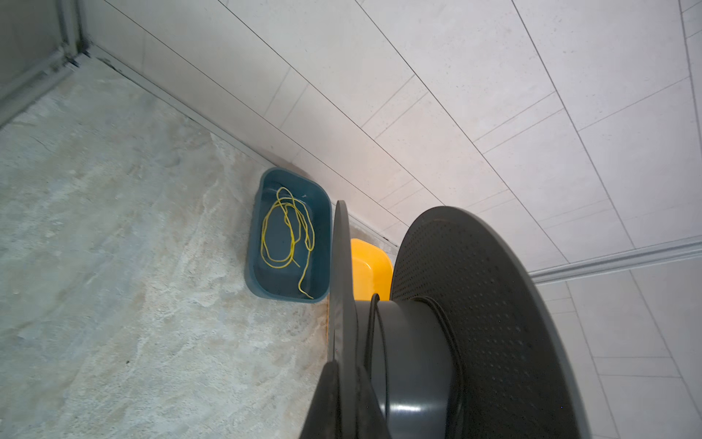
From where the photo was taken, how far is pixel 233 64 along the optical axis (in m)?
0.427

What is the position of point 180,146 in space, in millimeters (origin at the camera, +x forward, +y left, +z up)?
(449, 290, 150)

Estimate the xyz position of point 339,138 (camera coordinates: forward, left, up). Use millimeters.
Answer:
(516, 0, 188)

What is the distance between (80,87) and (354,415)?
22.78 inches

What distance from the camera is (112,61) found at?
1.435 feet

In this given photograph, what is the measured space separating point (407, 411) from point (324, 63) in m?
0.452

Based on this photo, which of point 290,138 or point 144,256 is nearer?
point 144,256

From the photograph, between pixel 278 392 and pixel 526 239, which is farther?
pixel 526 239

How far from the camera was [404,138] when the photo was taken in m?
0.492

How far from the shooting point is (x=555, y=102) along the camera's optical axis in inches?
15.51

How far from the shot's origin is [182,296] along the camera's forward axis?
1.237 feet

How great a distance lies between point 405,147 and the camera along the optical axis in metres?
0.509

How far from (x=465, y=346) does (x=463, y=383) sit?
0.015 meters

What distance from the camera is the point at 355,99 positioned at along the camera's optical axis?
44.4 centimetres

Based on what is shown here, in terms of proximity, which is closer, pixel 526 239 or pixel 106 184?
pixel 106 184

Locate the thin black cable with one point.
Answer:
(383, 342)

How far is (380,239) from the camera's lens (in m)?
0.742

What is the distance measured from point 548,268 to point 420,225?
0.859m
